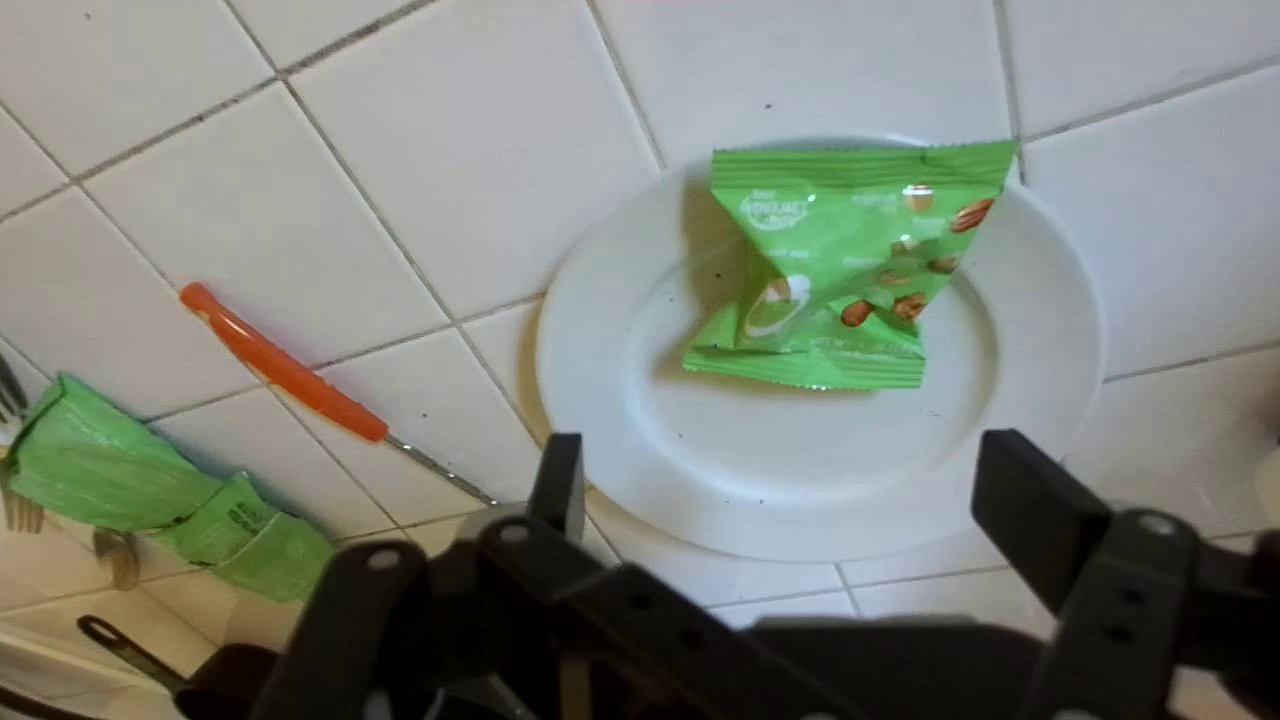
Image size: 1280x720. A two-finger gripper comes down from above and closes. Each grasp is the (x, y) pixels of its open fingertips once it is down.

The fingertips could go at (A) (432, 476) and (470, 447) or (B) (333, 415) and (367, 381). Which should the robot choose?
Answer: B

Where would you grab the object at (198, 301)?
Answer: [[312, 417], [361, 354]]

